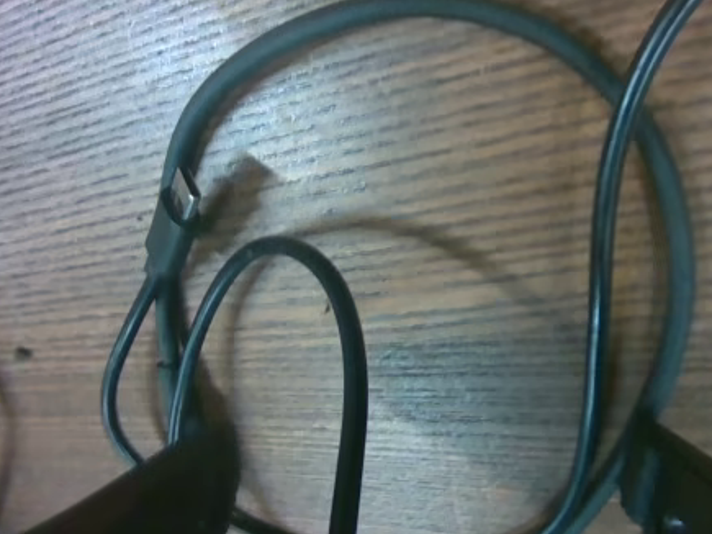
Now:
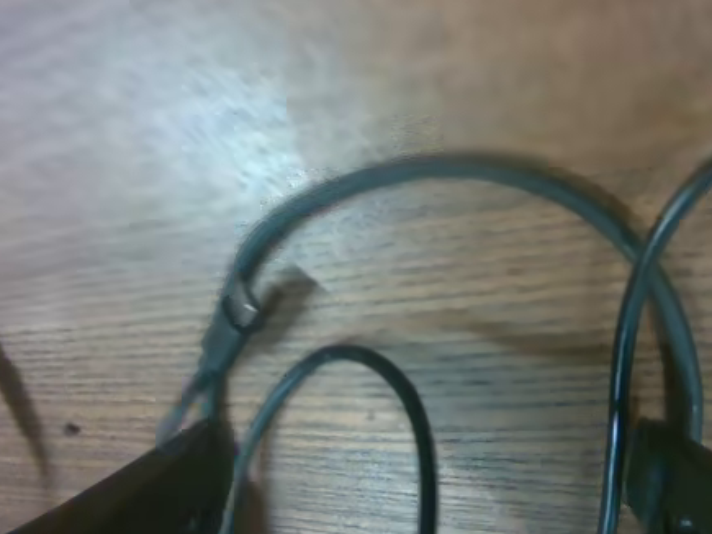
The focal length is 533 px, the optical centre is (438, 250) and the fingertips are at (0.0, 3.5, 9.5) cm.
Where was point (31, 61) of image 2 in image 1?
out of view
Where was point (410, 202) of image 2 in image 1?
[347, 53]
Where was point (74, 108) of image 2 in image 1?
out of view
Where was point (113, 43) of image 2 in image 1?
out of view
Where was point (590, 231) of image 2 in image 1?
[553, 64]
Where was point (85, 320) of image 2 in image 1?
[17, 231]
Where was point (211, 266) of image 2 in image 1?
[141, 153]
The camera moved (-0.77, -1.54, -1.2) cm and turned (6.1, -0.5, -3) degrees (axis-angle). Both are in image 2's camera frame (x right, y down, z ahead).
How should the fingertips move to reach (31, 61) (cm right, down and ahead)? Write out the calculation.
In image 1: out of view, so can't triangulate
Depth ≈ 13.2 cm
Right of the camera ≈ -10.2 cm
Down from the camera ≈ -4.8 cm
Offset = (right, down, depth) - fingertips = (-10.2, -4.8, 13.2) - (0.0, 3.5, 9.5) = (-10.2, -8.3, 3.7) cm
Between the fingers? no
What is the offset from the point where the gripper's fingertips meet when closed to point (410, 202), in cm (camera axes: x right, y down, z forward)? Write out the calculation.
In image 1: (347, 53)
Lens distortion: small
Without the rotation = (347, 53) rotated by (-6.1, 0.5, 3) degrees = (363, 111)
Shift in y = 111 - 202 = -91 px
Pixels from centre = 111 - 250 = -139 px
Depth = (focal length · move down - pixels from centre · move ahead) / shift = (533 · (-1.54) - (-139) · (-1.2)) / (-91) = (-820.82 - 166.8) / (-91) = -987.62 / (-91) = 10.9 cm
Right of the camera = (x - centre x) · depth / focal length = (410 - 438) · 10.9 / 533 = -0.6 cm
Down from the camera = (y - centre y) · depth / focal length = (202 - 250) · 10.9 / 533 = -1.0 cm
Offset = (right, down, depth) - fingertips = (-0.6, -1.0, 10.9) - (0.0, 3.5, 9.5) = (-0.6, -4.5, 1.4) cm
Between the fingers? no
